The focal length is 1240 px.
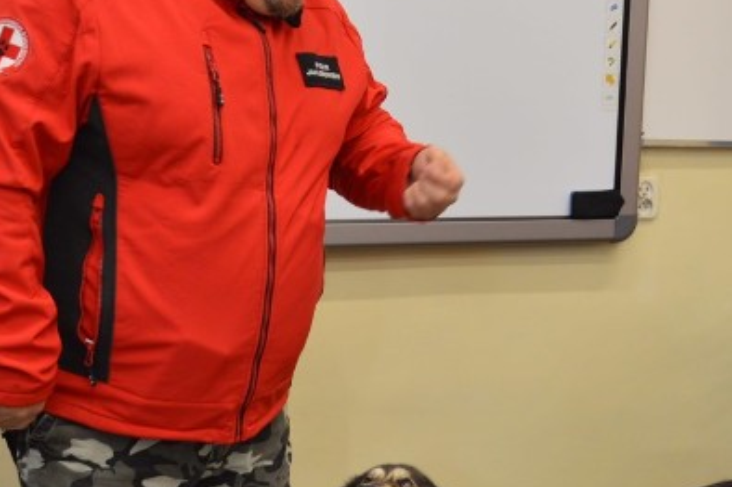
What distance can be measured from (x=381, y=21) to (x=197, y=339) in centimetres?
117

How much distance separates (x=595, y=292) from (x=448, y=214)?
1.49 ft

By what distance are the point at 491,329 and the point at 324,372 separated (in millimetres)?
427

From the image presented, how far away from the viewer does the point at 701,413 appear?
3.18 m

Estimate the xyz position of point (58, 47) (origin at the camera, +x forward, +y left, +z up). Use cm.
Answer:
(165, 39, 25)

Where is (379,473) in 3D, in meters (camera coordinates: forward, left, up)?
(2.14, -0.02, -0.40)

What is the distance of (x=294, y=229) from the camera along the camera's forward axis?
1.82m

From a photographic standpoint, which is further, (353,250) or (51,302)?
(353,250)

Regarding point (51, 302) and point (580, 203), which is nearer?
point (51, 302)

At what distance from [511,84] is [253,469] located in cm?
127

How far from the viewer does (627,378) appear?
3092 millimetres

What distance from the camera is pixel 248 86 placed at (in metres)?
1.77

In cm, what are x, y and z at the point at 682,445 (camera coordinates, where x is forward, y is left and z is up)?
(316, -83, -53)

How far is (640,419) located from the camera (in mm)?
3118

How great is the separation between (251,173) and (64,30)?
1.01ft

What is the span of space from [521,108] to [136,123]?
4.47ft

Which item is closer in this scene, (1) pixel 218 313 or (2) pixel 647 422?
(1) pixel 218 313

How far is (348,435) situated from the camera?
2829 millimetres

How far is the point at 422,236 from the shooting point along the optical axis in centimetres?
280

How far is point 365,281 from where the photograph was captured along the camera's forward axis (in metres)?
2.81

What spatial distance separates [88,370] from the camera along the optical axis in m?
1.75
